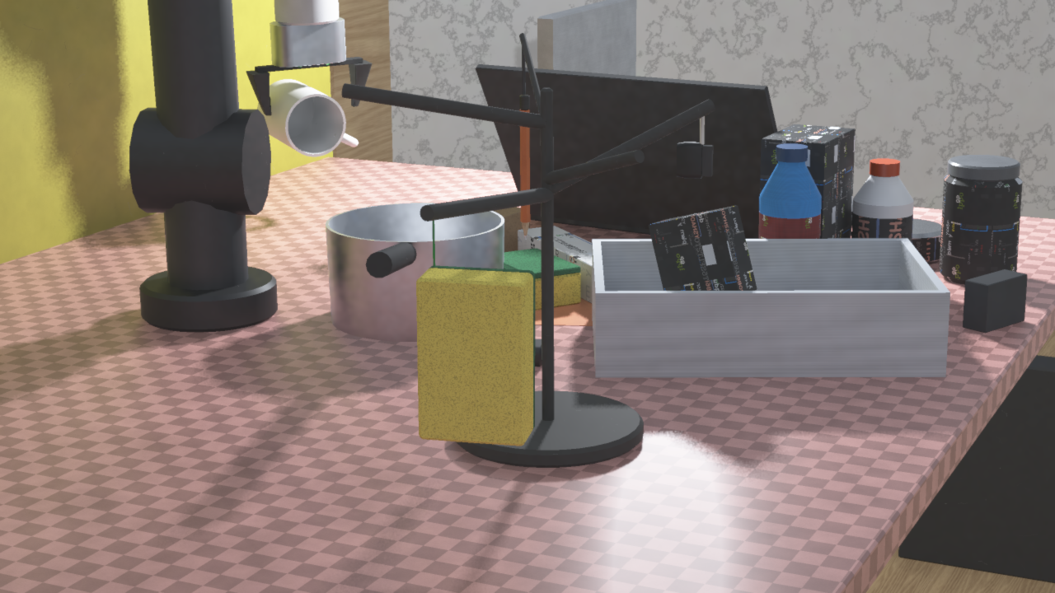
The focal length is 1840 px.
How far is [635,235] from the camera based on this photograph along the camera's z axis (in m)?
2.104

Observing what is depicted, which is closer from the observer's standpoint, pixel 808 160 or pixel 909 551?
pixel 808 160

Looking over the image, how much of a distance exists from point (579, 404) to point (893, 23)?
3586 millimetres

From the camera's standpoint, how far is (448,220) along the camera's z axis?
182.6 cm

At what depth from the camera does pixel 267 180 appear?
178.0 centimetres

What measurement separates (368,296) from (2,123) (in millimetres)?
535

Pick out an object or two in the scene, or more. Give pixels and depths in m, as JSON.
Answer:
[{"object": "sponge", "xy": [475, 355], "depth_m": 1.234}, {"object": "pencil", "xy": [524, 163], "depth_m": 1.542}]

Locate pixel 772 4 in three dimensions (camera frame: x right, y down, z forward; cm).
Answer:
(62.8, -74.8, 471.0)

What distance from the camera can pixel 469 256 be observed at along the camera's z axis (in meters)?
1.690

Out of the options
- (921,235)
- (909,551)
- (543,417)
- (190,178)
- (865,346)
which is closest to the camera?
(543,417)

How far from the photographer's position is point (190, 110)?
169.5 centimetres

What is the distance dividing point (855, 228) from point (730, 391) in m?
0.375

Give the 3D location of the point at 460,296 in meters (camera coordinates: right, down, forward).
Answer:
(-0.045, 0.000, 1.226)

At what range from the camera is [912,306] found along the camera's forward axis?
1.561m

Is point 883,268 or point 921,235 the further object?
point 921,235

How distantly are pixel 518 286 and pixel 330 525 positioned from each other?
0.704 feet

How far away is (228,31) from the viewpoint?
5.572ft

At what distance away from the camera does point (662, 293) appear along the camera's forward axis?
1.563 metres
